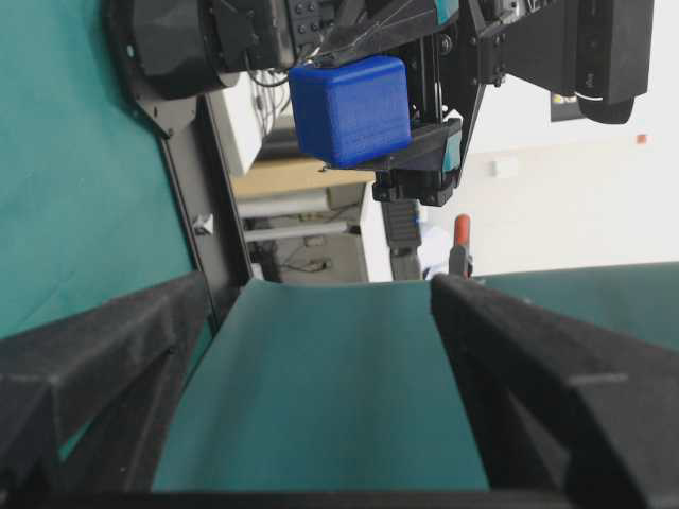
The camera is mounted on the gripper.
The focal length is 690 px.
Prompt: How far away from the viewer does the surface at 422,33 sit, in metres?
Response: Roughly 0.324 m.

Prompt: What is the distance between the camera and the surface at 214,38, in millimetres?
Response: Depth: 676 mm.

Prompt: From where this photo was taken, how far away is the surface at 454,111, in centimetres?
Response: 40.4 cm from the camera.

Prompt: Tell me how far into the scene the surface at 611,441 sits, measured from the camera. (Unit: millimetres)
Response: Around 77 mm.

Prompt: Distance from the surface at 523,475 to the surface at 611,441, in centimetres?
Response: Close to 4.1 cm.

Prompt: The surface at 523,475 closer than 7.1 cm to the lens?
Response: nope

